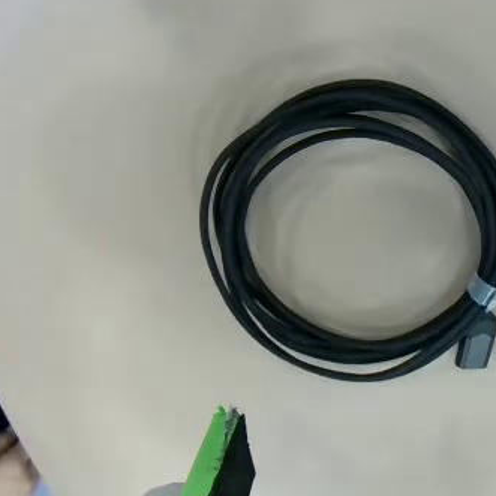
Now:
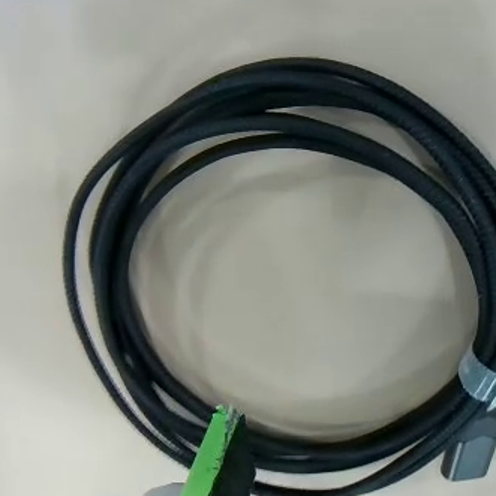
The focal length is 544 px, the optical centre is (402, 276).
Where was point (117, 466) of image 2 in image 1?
[212, 367]
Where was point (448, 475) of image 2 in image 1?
[460, 364]
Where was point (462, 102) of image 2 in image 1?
[470, 110]
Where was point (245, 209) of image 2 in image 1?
[327, 175]
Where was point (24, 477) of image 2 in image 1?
[125, 384]
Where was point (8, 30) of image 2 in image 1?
[147, 43]
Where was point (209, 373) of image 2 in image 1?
[293, 290]
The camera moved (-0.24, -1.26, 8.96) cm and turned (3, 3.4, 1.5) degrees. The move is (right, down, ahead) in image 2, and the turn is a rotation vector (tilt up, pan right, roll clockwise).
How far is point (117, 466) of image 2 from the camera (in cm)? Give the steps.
In image 1: (212, 367)
Lens distortion: too large to triangulate
Depth ≈ 21.7 cm
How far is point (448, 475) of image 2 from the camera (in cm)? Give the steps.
In image 1: (460, 364)
Lens distortion: too large to triangulate
Depth ≈ 18.5 cm
